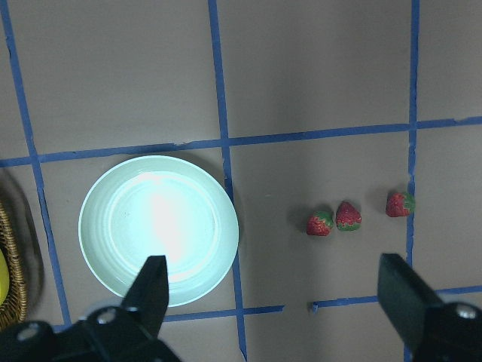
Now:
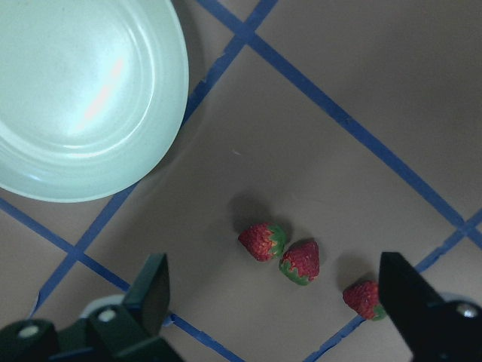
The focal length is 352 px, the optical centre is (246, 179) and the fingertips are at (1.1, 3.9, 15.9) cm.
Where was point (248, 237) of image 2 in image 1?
[310, 228]
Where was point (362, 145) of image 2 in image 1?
[321, 138]
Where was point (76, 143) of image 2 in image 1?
[196, 256]
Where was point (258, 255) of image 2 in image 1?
[322, 232]
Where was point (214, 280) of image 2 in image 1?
[316, 266]
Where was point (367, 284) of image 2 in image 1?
[391, 198]
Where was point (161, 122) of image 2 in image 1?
[224, 212]
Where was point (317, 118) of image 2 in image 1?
[289, 146]
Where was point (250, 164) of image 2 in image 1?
[279, 194]
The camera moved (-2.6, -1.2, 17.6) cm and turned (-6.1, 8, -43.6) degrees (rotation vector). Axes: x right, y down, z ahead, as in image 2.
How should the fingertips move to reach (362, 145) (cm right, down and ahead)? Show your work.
In image 1: (321, 138)
Lens distortion: small
With the camera's turn undone = (321, 138) rotated by (6.1, -8, 43.6) degrees = (297, 149)
Disparity in x = 297 - 362 = -65 px
Pixels from centre = 297 - 246 = 51 px
Depth = (focal length × move right - pixels from centre × move ahead) / disparity = (352 × (-2.6) - 51 × 17.6) / (-65) = (-915.2 - 897.6) / (-65) = -1812.8 / (-65) = 27.9 cm
Right of the camera = (x - centre x) × depth / focal length = (362 - 246) × 27.9 / 352 = 9.2 cm
Down from the camera = (y - centre y) × depth / focal length = (145 - 179) × 27.9 / 352 = -2.7 cm
Offset = (right, down, depth) - fingertips = (9.2, -2.7, 27.9) - (1.1, 3.9, 15.9) = (8.1, -6.6, 12.0) cm
Between the fingers? no
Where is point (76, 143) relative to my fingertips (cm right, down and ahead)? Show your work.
In image 1: (196, 256)
Lens distortion: small
With the camera's turn undone = (196, 256) rotated by (6.1, -8, 43.6) degrees = (123, 148)
Disparity in x = 123 - 76 = 47 px
Pixels from centre = 123 - 246 = -123 px
Depth = (focal length × move right - pixels from centre × move ahead) / disparity = (352 × (-2.6) - (-123) × 17.6) / 47 = (-915.2 - (-2164.8)) / 47 = 1249.6 / 47 = 26.6 cm
Right of the camera = (x - centre x) × depth / focal length = (76 - 246) × 26.6 / 352 = -12.8 cm
Down from the camera = (y - centre y) × depth / focal length = (143 - 179) × 26.6 / 352 = -2.7 cm
Offset = (right, down, depth) - fingertips = (-12.8, -2.7, 26.6) - (1.1, 3.9, 15.9) = (-13.9, -6.6, 10.7) cm
Between the fingers? no
